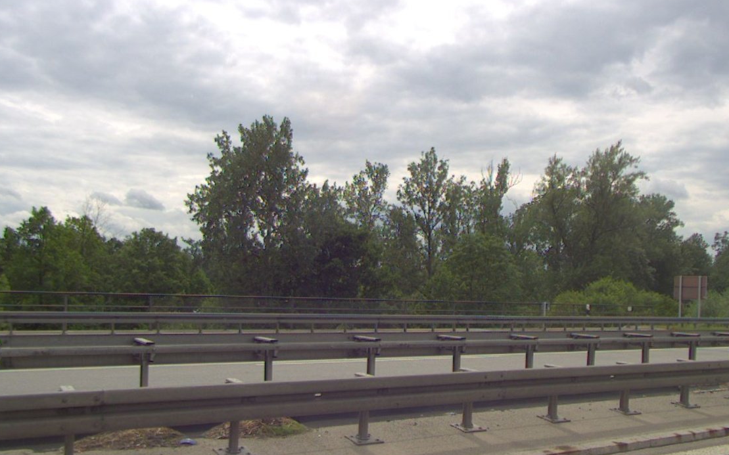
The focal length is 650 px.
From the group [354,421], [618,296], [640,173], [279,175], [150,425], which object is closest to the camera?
[150,425]

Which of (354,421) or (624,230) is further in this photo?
(624,230)

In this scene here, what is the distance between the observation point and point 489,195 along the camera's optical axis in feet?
244

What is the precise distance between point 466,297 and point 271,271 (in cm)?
1745

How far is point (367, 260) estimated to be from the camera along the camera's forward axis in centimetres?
5993

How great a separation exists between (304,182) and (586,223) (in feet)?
106

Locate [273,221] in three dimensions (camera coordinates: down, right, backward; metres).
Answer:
(-0.49, -7.91, -56.30)

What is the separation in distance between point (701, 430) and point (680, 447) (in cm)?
100

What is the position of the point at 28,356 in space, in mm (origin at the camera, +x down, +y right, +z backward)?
(1171, -3182, -5940)

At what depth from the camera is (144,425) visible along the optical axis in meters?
4.64

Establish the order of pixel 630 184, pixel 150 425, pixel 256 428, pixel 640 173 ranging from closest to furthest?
pixel 150 425, pixel 256 428, pixel 630 184, pixel 640 173

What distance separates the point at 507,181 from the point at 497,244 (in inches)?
768

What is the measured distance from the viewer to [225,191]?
5073cm

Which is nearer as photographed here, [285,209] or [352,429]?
[352,429]

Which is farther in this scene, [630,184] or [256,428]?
[630,184]

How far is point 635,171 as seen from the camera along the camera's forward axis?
74.9 meters

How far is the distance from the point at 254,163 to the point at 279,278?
32.5ft

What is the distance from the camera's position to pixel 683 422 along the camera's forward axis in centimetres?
778

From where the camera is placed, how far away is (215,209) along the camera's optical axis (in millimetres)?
56284

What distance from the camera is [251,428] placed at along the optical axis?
5941 millimetres

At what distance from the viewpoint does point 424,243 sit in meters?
72.7

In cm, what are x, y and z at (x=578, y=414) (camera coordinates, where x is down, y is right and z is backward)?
(216, 258, -769)

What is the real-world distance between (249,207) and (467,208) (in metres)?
27.8
